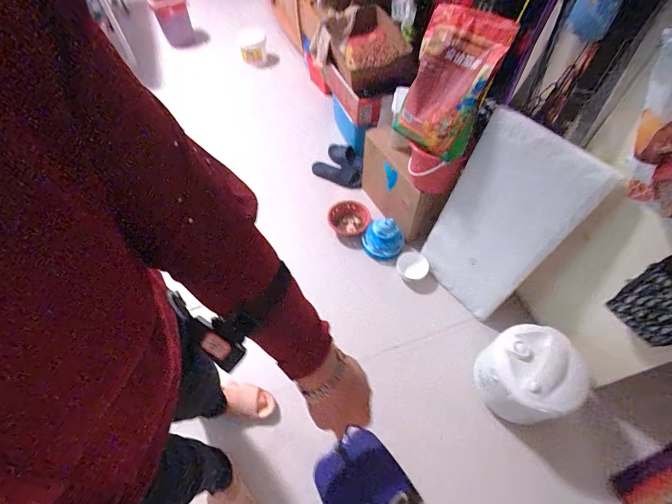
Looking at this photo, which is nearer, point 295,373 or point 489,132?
point 295,373

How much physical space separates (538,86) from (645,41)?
0.343 metres

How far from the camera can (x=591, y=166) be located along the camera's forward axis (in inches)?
33.69

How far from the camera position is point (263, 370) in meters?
1.171

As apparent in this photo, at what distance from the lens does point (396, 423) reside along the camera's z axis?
4.287ft

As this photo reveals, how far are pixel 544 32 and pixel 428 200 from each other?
59.3cm

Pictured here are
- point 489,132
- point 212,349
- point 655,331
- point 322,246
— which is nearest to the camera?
point 212,349

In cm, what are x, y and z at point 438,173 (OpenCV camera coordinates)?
(34.4, -26.3, 114.7)

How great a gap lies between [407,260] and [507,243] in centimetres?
38.8

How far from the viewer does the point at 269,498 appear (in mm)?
1023

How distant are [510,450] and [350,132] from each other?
1.453m

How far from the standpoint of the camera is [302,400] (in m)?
1.127

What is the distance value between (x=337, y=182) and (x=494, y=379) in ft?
3.729

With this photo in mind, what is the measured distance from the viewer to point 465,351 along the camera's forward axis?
127.4 centimetres

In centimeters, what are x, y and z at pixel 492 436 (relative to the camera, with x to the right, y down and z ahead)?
(52.8, 62.6, 115.1)

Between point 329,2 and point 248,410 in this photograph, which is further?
point 329,2

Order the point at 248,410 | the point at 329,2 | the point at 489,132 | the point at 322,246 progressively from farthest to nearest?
1. the point at 329,2
2. the point at 322,246
3. the point at 248,410
4. the point at 489,132

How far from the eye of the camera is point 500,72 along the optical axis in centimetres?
113.9

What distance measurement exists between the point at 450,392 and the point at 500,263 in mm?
510

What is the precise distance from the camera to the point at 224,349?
1.191 feet

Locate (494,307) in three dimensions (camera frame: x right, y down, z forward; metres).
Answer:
(0.602, 0.212, 1.294)

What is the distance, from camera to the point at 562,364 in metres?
0.963

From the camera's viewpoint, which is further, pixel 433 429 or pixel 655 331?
pixel 433 429
